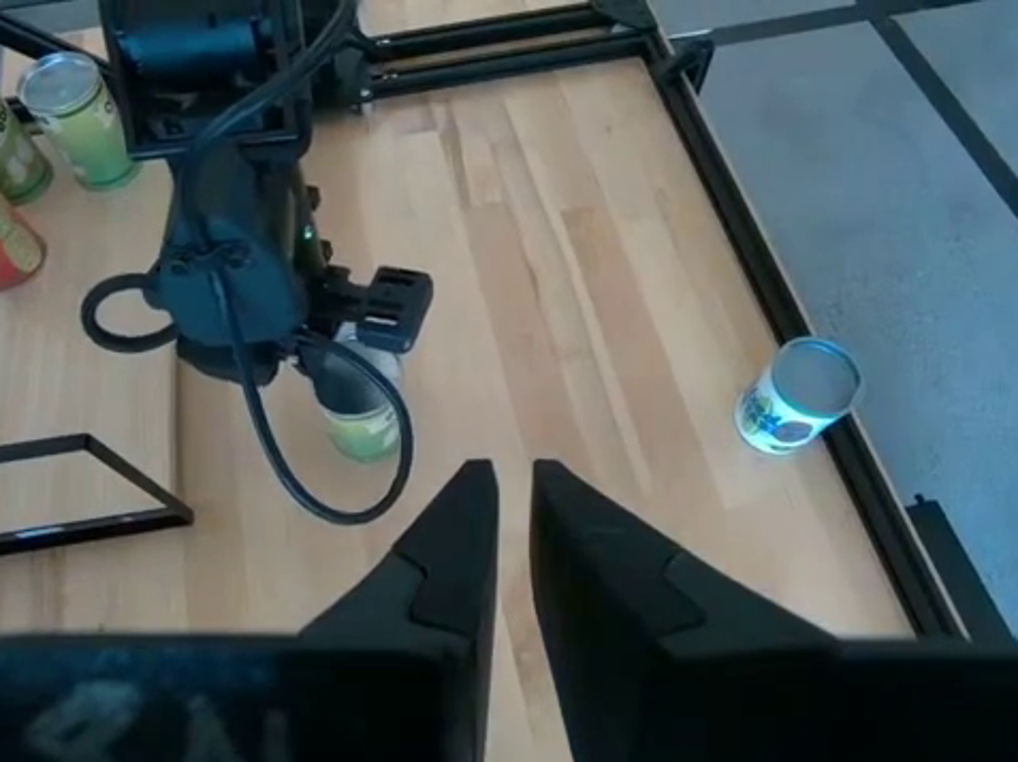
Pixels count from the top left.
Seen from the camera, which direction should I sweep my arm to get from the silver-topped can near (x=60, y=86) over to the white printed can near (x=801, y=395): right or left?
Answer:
right
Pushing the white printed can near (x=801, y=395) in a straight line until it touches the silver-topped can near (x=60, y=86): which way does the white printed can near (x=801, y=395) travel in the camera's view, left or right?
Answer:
left
